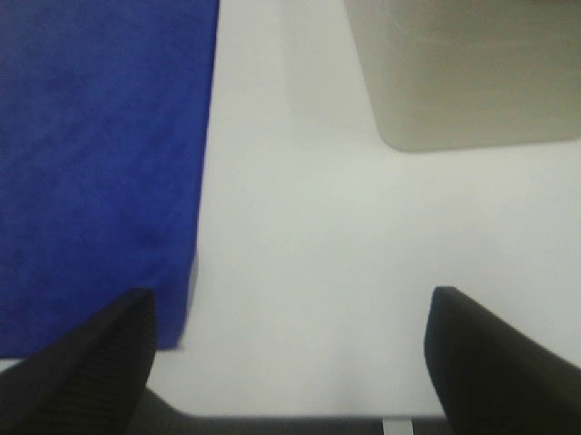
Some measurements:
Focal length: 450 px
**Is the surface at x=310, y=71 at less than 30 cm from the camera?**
No.

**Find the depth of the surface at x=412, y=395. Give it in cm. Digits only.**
32.3

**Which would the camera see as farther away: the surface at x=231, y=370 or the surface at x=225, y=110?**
surface at x=225, y=110

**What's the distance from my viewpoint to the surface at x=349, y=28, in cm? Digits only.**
54.4

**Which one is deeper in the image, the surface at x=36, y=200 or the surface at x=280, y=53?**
surface at x=280, y=53

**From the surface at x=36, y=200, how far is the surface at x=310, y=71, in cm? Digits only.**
30.4

